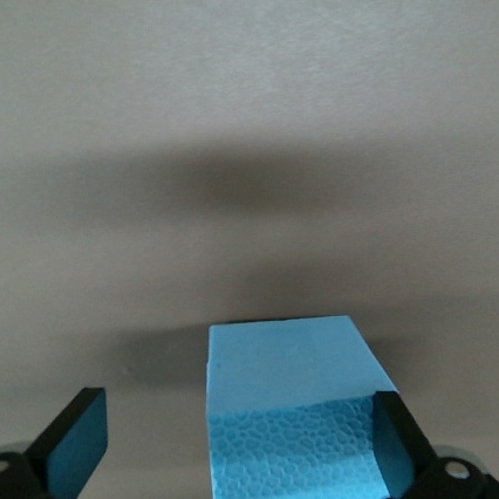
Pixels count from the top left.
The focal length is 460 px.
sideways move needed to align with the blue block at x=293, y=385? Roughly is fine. Right by 18 millimeters.
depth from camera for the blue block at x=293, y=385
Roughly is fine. 150 millimeters.
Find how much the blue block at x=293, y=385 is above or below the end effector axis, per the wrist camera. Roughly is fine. Up by 11 millimeters.
